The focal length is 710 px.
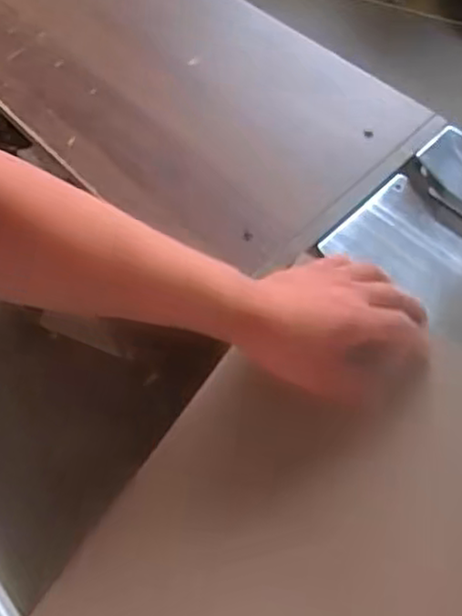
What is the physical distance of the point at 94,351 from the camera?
62.23 inches

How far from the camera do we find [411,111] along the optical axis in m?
0.804

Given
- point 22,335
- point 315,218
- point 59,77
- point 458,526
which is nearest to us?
point 458,526

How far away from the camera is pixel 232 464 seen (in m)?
0.596

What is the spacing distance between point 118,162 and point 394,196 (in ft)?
1.005

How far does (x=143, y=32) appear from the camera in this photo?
901mm

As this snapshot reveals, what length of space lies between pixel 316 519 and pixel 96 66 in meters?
0.572

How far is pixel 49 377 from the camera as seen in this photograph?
1.624 metres

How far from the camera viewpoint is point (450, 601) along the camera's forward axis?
0.568m

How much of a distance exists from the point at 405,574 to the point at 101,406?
111.2 cm

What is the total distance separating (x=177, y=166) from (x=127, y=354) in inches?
33.39

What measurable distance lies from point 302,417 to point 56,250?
0.771 ft

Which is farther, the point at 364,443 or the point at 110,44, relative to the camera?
the point at 110,44

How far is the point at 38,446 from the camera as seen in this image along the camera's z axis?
5.295 feet

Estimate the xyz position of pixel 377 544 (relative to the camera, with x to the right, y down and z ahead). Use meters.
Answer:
(0.105, 0.164, 0.581)

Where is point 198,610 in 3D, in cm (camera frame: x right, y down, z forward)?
(-2.6, 21.2, 58.3)

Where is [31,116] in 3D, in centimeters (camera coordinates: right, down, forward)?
(-24.3, -23.2, 82.0)

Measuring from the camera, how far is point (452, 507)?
57.6cm

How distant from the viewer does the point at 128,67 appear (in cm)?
85.0

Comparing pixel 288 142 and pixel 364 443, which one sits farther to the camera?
pixel 288 142

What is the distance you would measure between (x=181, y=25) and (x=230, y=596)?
665 mm

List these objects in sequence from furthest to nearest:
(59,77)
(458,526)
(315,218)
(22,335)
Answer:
1. (22,335)
2. (59,77)
3. (315,218)
4. (458,526)

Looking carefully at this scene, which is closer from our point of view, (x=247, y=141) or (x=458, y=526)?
(x=458, y=526)
